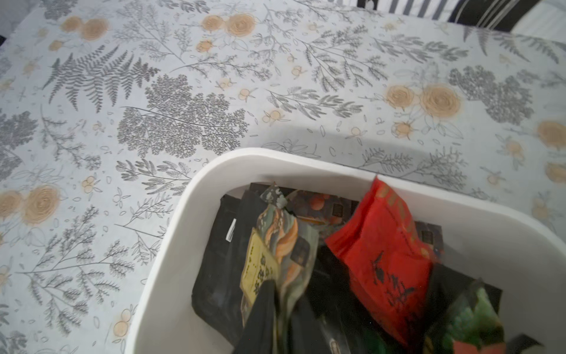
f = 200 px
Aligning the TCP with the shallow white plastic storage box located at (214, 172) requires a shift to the left.
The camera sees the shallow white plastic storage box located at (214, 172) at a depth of fourteen centimetres.
